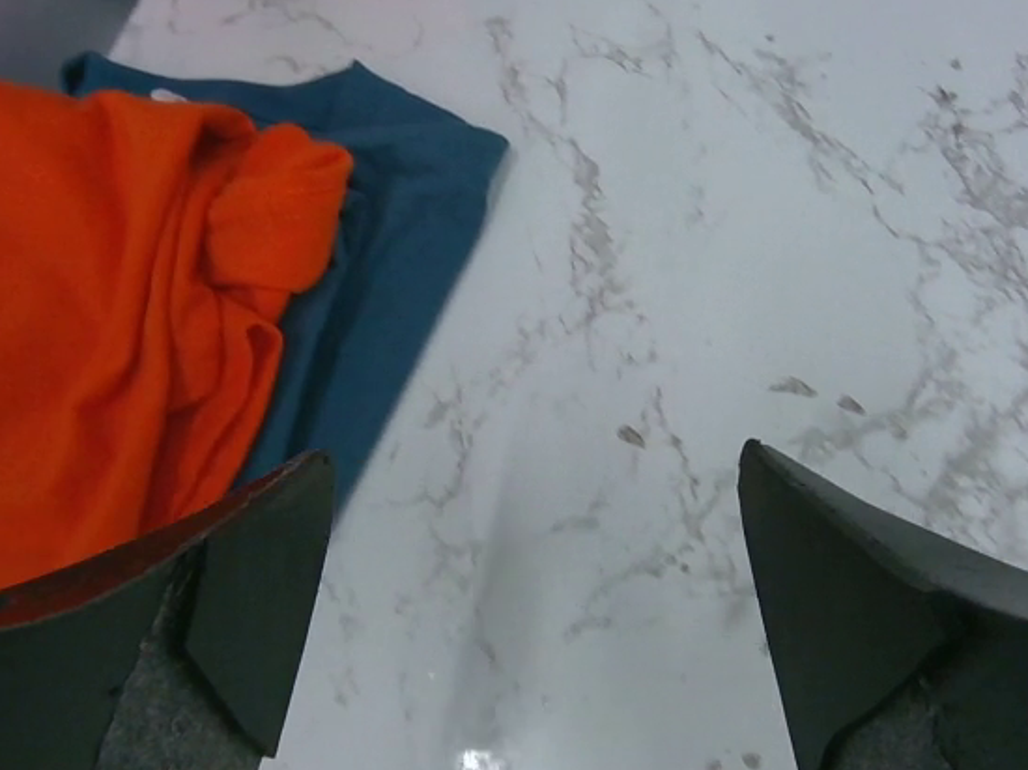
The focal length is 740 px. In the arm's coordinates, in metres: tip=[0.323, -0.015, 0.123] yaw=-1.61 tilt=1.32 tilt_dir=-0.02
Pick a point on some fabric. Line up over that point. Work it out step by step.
Fabric: pixel (128, 242)
Spot straight below the gripper: (567, 570)
Offset right in the picture ≈ -0.147 m
Offset up in the picture ≈ 0.102 m
Picture right, in the arm's axes = (cos(yaw), sin(yaw)) = (cos(-1.61), sin(-1.61)) = (-0.039, -0.999)
Picture up, in the arm's axes = (-sin(yaw), cos(yaw)) = (0.999, -0.039)
Move = offset right × picture right + offset up × picture up = -0.147 × (-0.039, -0.999) + 0.102 × (0.999, -0.039) = (0.108, 0.143) m
New position = tip + move = (0.323, -0.015) + (0.108, 0.143) = (0.431, 0.128) m
Distance to move = √(0.108² + 0.143²) = 0.179 m
Already lined up (within 0.02 m)? 0.179 ≥ 0.02, so no
